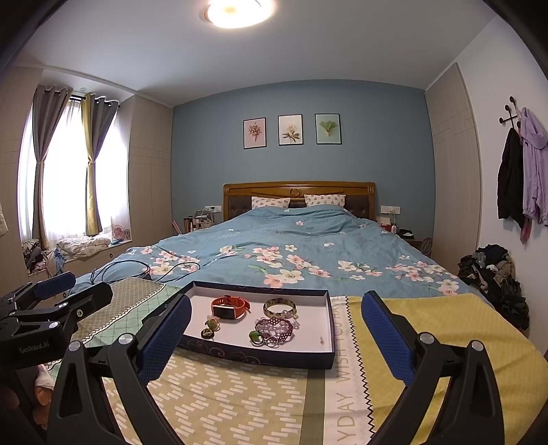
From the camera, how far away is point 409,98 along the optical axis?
186.5cm

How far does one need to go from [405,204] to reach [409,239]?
1.435ft

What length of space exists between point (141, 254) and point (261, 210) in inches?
54.98

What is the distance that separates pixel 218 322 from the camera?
0.334 metres

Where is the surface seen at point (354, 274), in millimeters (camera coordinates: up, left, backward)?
(-149, -316, -790)

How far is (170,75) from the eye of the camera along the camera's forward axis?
5.529 feet

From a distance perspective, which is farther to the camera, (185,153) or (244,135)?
(185,153)

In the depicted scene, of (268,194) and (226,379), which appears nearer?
(226,379)

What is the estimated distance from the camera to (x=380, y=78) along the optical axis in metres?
1.829

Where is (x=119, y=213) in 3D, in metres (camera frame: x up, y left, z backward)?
(0.309, 2.006, -2.152)

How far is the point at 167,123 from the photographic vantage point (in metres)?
2.569

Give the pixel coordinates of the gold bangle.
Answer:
[279,307]

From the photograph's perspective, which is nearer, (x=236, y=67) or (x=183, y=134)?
(x=236, y=67)

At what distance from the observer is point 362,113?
6.850ft

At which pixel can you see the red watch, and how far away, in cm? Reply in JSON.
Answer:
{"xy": [229, 308], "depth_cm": 35.4}

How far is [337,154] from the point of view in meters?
2.274

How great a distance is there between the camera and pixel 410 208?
2181 mm

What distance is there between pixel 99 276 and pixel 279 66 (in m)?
2.585

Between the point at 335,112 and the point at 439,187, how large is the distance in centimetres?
157.9
